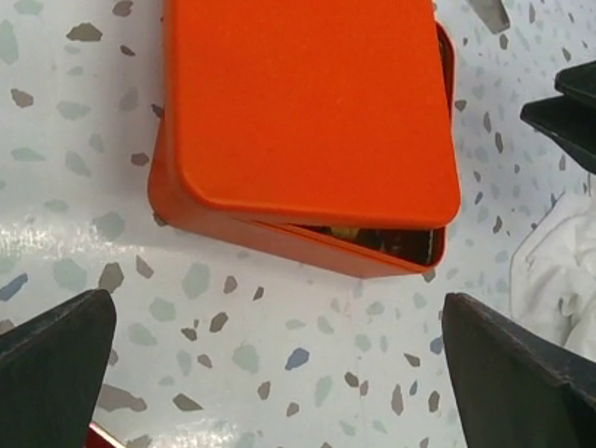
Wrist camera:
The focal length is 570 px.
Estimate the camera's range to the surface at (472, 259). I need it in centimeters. 48.2cm.
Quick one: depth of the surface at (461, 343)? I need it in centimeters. 12.9cm.
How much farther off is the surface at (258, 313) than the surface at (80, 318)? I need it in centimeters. 22.0cm.
